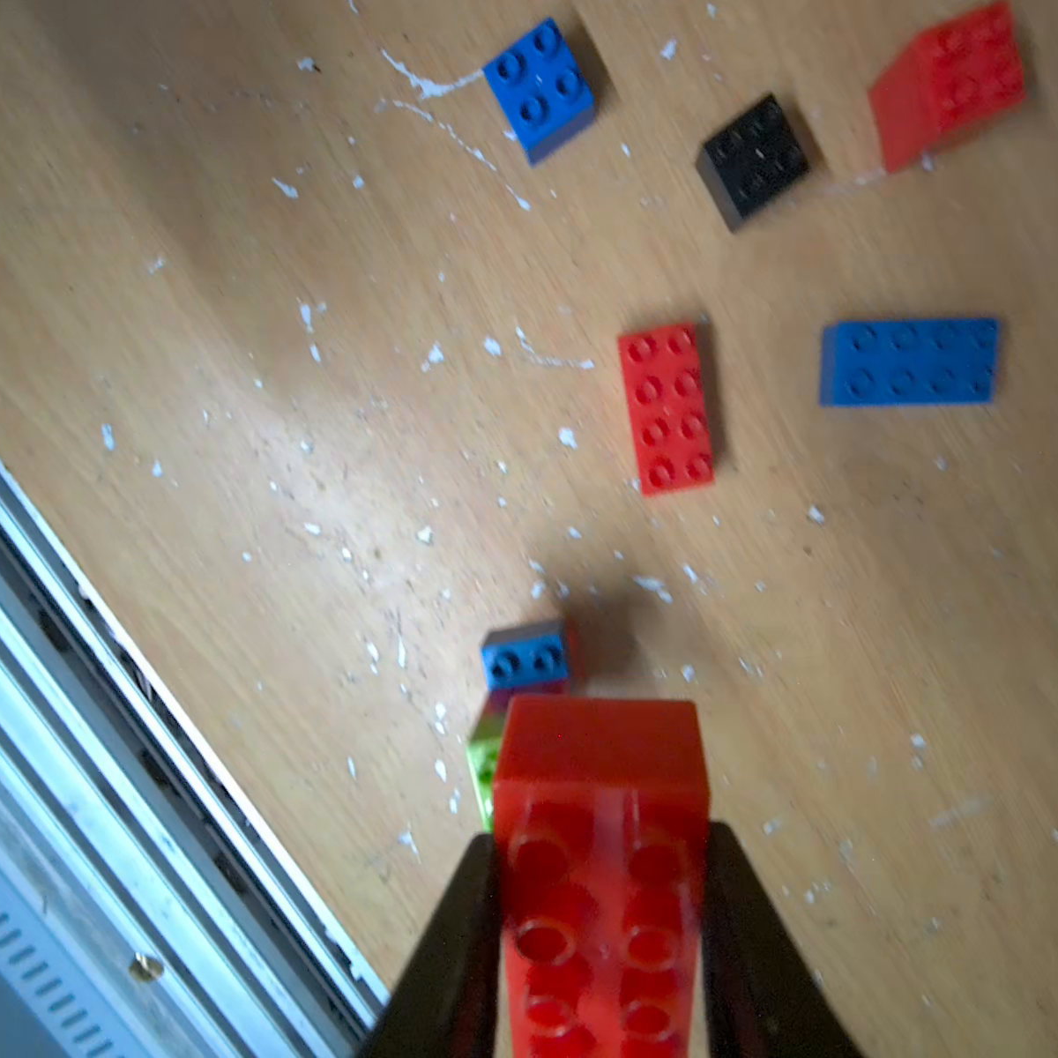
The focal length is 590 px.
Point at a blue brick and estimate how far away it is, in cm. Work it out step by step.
Position in the image: (544, 93)
Opposite edges: (503, 111), (579, 71)
Apparent size = sqrt((579 - 503)**2 + (111 - 71)**2) = 86 px
True size ~ 3.1 cm
Depth = focal length * true size / apparent size = 590 * 3.1 / 86 = 21.3 cm
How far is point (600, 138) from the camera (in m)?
0.243
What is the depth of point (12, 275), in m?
0.263
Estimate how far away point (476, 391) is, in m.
0.263
